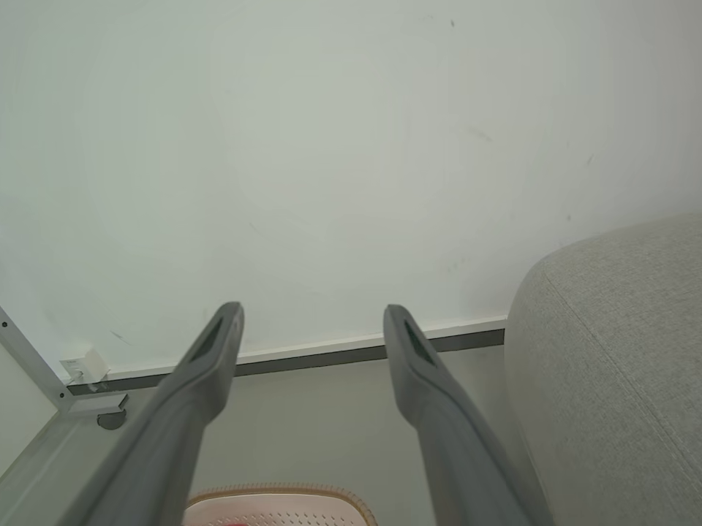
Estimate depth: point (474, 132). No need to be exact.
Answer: 59 cm
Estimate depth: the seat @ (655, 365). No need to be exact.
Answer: 26 cm
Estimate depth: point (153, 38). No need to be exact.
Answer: 55 cm
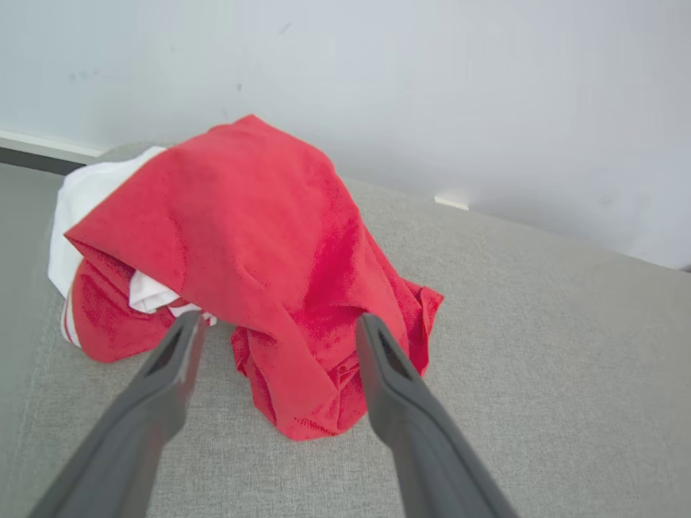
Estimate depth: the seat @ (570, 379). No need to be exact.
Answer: 32 cm
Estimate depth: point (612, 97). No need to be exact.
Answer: 54 cm
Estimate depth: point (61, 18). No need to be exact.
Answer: 41 cm
